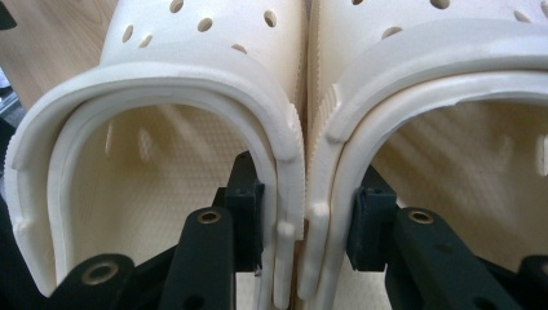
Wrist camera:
Q1. Give me the range from the camera to the point at (251, 191). Report lengths in millimetres.
A1. 78

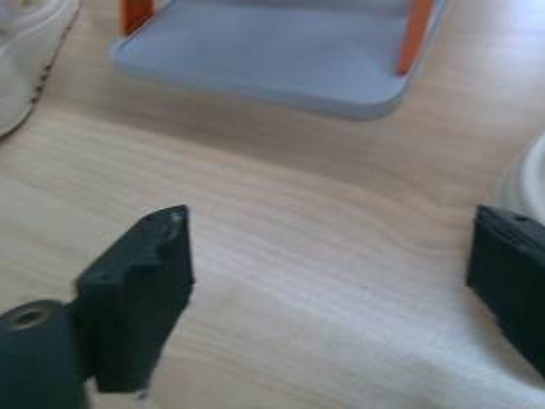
Q2. Give me the range from the camera to the point at (36, 91). Report lengths in millimetres.
A2. 308

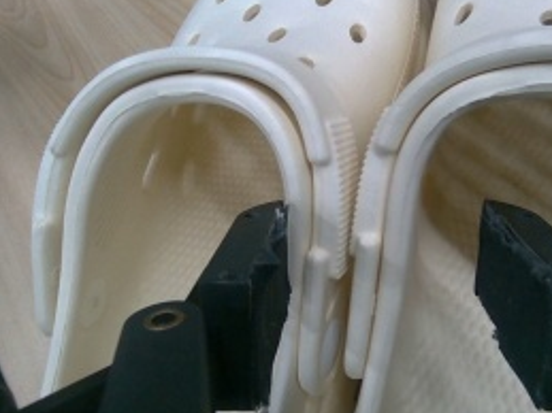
Q3. Give me the range from the camera to the point at (103, 277). Report lengths in millimetres.
A3. 155

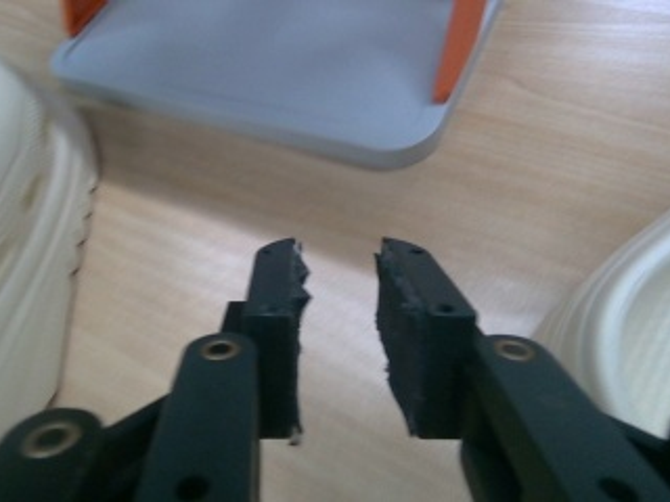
Q4. Give me the range from the camera to the point at (633, 176). Report lengths in millimetres.
A4. 177

